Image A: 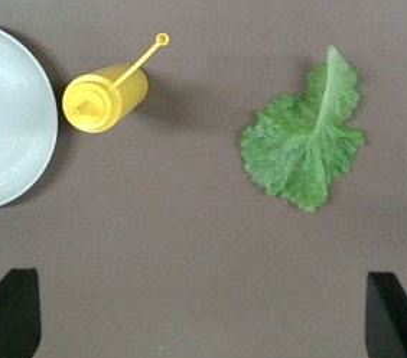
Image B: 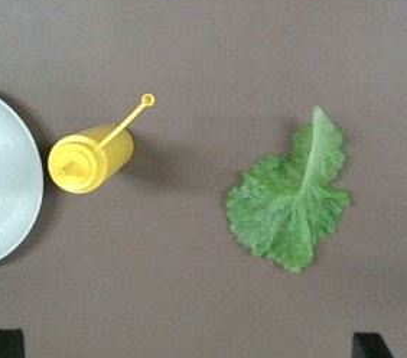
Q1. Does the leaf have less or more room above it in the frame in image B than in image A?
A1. more

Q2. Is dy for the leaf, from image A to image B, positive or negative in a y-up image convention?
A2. negative

